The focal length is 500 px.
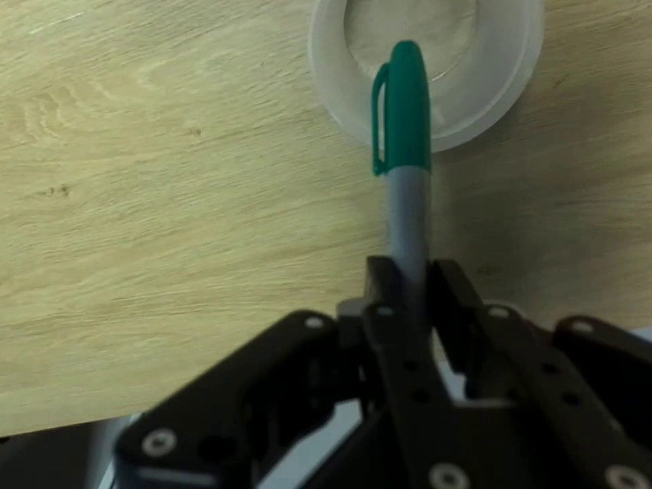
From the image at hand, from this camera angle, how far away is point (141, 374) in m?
0.506

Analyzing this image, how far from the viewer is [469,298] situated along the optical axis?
0.140 metres

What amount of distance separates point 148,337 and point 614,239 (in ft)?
1.371

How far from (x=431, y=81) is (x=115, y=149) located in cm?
23.8

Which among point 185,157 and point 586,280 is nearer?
point 185,157

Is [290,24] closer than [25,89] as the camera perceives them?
Yes

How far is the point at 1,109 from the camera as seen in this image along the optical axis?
365 millimetres

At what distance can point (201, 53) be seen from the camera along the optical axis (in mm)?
338

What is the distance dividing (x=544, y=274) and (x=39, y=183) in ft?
1.377

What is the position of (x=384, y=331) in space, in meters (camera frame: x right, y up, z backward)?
(0.014, -0.020, -0.117)

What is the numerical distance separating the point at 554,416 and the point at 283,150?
312 mm

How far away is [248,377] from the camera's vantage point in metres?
0.100

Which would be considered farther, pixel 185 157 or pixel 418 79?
pixel 185 157

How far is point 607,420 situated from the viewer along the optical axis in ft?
0.272

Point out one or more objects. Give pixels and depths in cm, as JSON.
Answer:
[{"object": "bowl", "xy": [489, 95], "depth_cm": 29.1}]

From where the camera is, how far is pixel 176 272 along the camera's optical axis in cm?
43.5

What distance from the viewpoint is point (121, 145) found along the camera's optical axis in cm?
37.6

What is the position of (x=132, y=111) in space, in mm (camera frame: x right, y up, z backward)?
(-142, 98, -362)
